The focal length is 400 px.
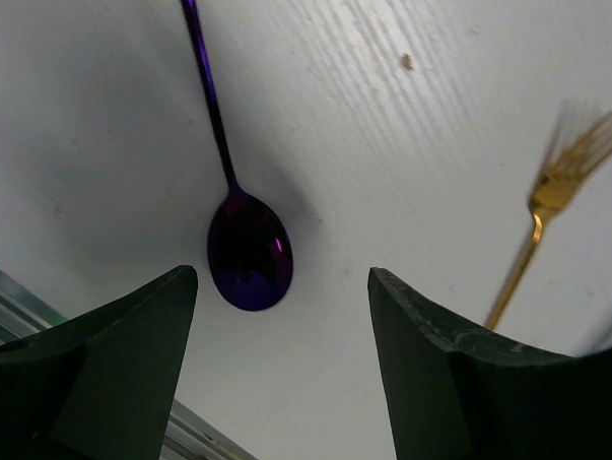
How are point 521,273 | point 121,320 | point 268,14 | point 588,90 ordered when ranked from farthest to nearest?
point 521,273, point 588,90, point 268,14, point 121,320

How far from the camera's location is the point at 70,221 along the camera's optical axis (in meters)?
0.181

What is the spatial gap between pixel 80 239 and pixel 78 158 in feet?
0.132

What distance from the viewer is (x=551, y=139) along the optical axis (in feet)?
0.630

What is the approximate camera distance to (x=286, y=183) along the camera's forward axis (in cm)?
18.5

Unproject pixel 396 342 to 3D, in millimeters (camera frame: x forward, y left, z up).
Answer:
(110, -25, -31)

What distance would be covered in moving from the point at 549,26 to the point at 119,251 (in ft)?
0.709

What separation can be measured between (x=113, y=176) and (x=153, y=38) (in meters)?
0.061

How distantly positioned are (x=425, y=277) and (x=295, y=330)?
79 millimetres

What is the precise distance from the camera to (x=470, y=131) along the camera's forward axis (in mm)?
185

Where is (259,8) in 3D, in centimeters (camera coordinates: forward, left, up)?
(15.0, 1.8, 8.4)

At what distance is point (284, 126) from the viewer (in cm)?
17.3

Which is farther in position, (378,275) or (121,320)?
(378,275)

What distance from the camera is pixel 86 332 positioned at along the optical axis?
0.082 metres

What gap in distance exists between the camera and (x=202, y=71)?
158mm

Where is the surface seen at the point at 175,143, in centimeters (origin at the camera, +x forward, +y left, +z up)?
(17.0, 5.6, 3.7)

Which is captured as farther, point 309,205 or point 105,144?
point 309,205

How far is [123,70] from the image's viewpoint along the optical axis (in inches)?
6.06

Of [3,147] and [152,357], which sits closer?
[152,357]

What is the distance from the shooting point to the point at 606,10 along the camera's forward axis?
0.550ft

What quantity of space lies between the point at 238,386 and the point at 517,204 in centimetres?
19.1

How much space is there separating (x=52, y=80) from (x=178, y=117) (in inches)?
1.94

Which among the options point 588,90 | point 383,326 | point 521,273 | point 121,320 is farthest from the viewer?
point 521,273
